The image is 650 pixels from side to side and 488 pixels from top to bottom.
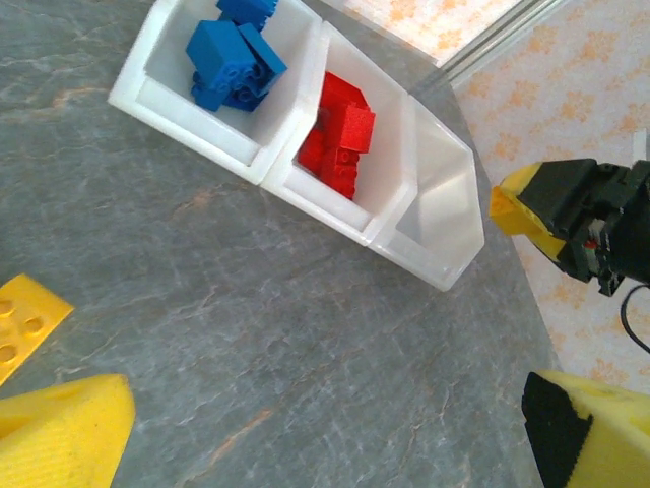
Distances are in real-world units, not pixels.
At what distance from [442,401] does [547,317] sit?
0.376m

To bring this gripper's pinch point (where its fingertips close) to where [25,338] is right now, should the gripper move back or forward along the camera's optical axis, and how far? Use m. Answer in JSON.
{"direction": "forward", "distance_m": 0.102}

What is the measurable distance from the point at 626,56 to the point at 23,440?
81.8 cm

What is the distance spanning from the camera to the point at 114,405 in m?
0.090

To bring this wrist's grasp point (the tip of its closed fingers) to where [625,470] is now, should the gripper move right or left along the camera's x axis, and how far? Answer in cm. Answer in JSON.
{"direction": "right", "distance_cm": 4.5}

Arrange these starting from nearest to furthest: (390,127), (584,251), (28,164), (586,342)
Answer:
(28,164), (584,251), (390,127), (586,342)

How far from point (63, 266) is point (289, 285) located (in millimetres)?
165

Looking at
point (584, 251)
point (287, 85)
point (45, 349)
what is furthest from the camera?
point (287, 85)

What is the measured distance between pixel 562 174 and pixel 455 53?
59.5 cm

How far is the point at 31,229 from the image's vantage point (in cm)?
23.3

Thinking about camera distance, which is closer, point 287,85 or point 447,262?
point 287,85

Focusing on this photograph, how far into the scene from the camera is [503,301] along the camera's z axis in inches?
22.51

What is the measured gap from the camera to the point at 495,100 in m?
0.763

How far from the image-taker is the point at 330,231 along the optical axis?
39.5cm

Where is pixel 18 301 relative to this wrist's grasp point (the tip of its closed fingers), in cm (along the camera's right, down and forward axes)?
(-15.3, -0.6, 10.6)

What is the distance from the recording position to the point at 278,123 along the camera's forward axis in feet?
1.032

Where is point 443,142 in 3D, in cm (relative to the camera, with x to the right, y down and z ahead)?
(14.7, -12.2, 47.7)

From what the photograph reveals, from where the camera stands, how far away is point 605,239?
270mm

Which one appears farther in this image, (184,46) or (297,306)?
(184,46)

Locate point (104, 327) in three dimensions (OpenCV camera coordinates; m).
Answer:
(-0.129, 0.050, 0.237)

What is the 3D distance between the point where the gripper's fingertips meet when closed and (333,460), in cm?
24.6

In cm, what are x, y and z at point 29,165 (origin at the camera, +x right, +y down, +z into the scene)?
(-18.0, -4.9, 24.5)

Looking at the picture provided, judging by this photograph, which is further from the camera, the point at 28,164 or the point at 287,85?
the point at 287,85

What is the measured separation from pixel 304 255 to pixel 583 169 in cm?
23.0

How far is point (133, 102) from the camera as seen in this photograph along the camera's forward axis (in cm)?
26.9

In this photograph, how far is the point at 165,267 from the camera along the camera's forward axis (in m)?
0.275

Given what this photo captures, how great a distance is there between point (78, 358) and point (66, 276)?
4.9 cm
